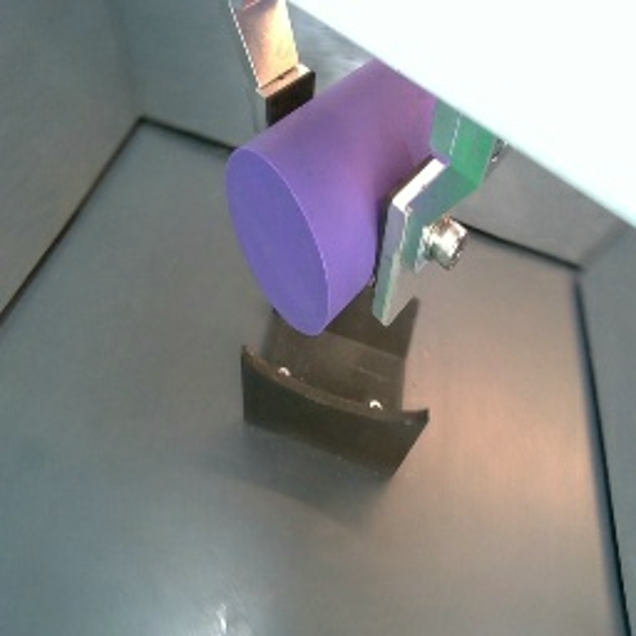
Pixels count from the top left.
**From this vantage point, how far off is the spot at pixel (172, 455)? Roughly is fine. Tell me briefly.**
Estimated at 0.28 m.

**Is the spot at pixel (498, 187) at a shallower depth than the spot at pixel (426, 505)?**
No.

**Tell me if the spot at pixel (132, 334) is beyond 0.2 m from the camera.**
Yes.

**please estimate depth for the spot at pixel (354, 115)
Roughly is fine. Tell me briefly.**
0.13 m.

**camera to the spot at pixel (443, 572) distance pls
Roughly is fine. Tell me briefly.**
Maybe 0.27 m.

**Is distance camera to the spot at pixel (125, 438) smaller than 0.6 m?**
Yes.

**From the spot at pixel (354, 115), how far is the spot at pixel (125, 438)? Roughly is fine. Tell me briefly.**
Around 0.24 m.

